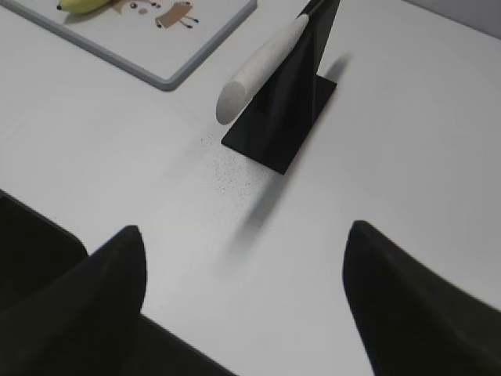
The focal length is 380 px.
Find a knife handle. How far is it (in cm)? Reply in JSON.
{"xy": [262, 67], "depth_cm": 27.8}
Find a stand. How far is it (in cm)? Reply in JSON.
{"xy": [274, 139], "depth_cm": 42.1}
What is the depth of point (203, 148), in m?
0.41
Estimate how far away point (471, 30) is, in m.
0.57
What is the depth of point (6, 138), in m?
0.40
